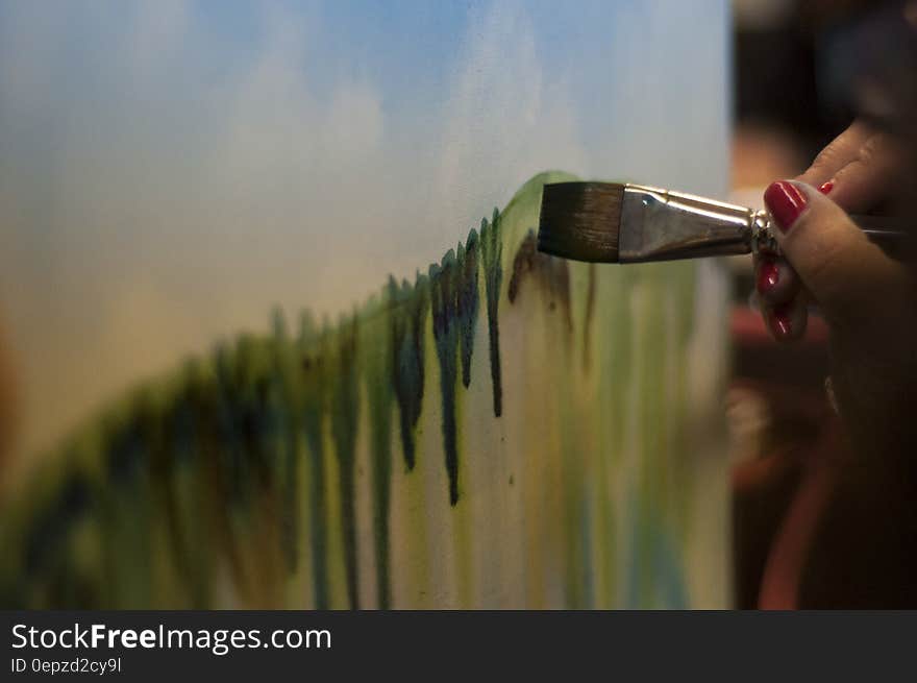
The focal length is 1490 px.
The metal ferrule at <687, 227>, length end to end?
Probably 4.4 cm.
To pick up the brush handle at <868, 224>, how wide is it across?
0.9 cm, roughly.
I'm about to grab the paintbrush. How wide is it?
roughly 1.9 cm
